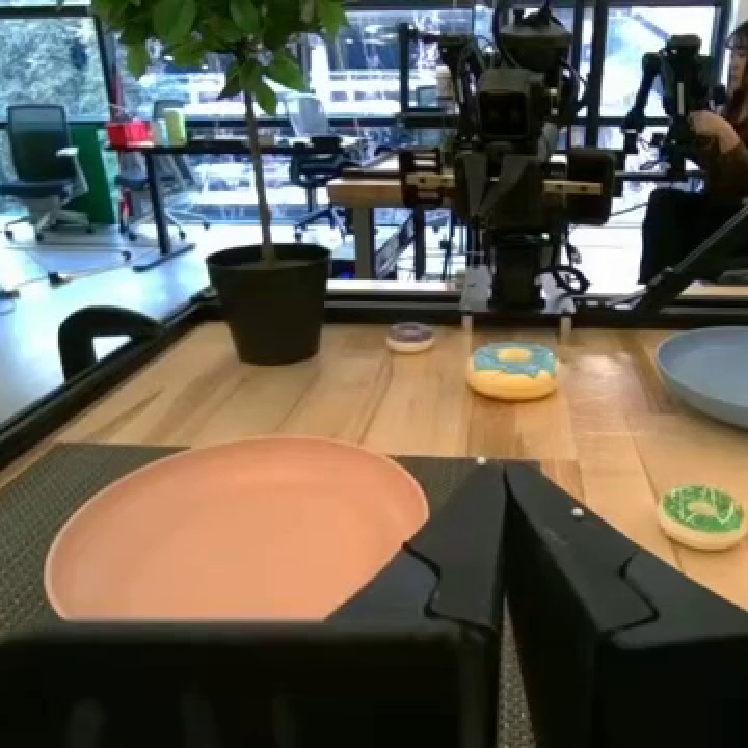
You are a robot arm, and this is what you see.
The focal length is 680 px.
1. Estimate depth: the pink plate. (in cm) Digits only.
38.7
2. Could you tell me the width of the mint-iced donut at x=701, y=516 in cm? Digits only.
4.7
